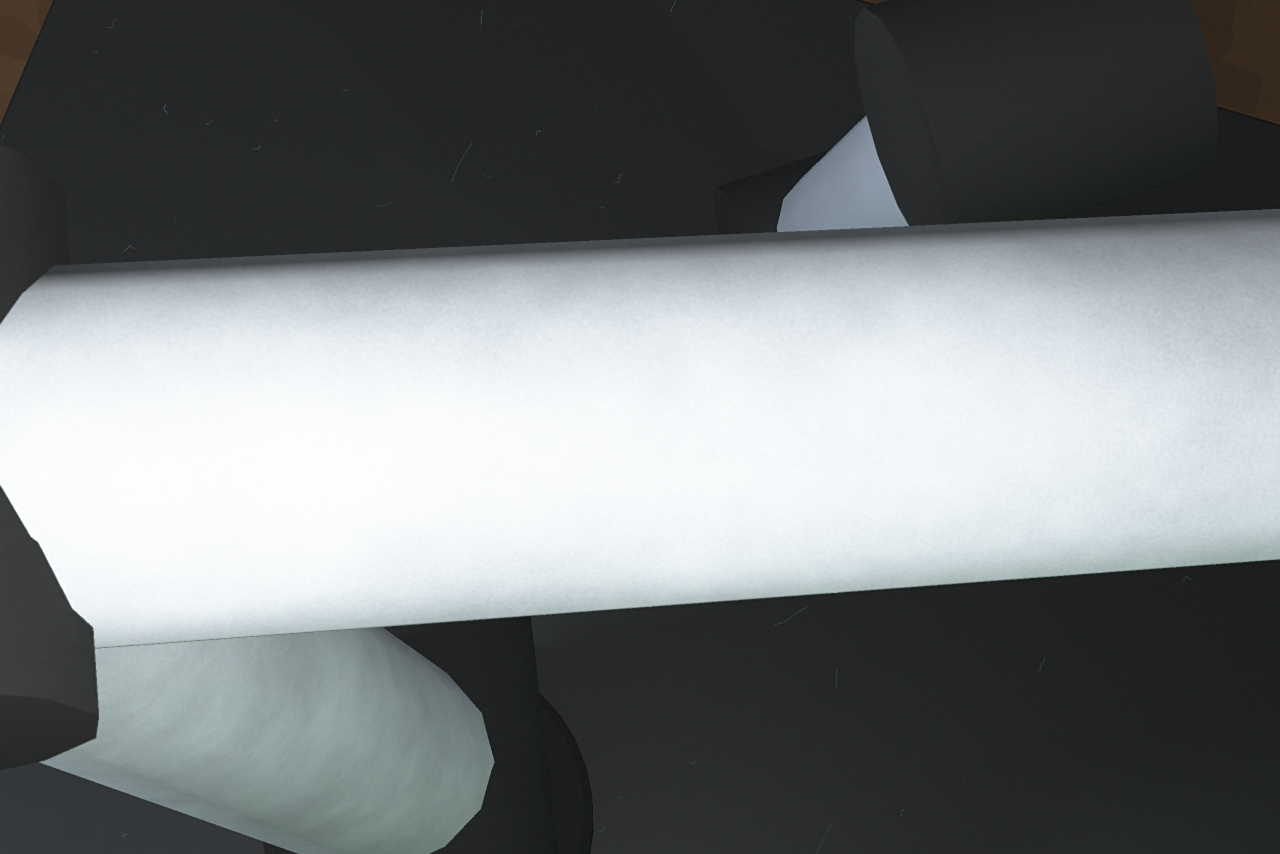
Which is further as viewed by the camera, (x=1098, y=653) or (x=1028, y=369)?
(x=1098, y=653)

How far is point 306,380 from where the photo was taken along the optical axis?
54.2 cm

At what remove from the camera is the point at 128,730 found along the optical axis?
67.5cm

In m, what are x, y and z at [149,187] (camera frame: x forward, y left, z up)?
(1.249, 0.234, 0.114)

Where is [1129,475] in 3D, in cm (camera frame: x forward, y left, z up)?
(58.0, -10.8, -1.1)

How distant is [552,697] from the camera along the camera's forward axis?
118.2 centimetres

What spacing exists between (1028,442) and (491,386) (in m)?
0.119

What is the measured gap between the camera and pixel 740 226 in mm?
1107

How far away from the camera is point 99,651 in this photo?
0.624 m

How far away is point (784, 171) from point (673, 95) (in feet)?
0.506

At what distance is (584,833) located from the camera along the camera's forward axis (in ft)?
3.710

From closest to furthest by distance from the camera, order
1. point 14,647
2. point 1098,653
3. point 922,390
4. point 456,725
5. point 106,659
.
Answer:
point 14,647, point 922,390, point 106,659, point 456,725, point 1098,653

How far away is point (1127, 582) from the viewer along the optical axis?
1.199 m

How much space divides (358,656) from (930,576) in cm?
27.9

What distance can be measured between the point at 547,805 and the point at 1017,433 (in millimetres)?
493

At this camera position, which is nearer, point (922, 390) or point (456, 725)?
point (922, 390)

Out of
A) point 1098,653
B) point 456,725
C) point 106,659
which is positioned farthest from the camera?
point 1098,653

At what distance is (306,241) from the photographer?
1242mm

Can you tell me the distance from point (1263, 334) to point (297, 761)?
337 millimetres

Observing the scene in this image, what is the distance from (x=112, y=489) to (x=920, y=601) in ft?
2.319

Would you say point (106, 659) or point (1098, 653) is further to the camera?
point (1098, 653)

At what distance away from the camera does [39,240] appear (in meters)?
0.559

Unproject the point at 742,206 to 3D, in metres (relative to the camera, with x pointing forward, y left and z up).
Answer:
(1.110, -0.043, 0.093)
